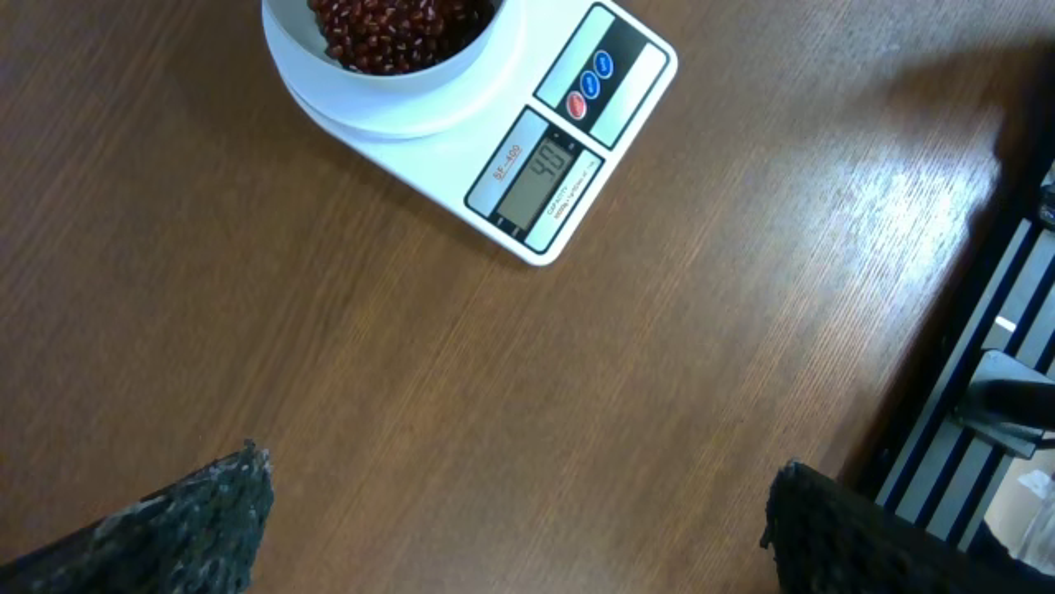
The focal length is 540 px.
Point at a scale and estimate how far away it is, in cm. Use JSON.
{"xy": [506, 141], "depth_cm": 30.4}
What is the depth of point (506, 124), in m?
0.304
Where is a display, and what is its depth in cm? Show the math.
Pixel: (551, 159)
Edge pixels: (510, 220), (560, 146)
Span in the image = √((560 − 510)² + (220 − 146)²) = 89 px
True span ≈ 5.2 cm
Depth = focal length × true span / span in the image = 540 × 5.2 / 89 = 31.6 cm
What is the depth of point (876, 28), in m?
0.334
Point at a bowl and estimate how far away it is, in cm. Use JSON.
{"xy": [449, 68], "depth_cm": 25.5}
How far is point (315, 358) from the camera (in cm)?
31.8
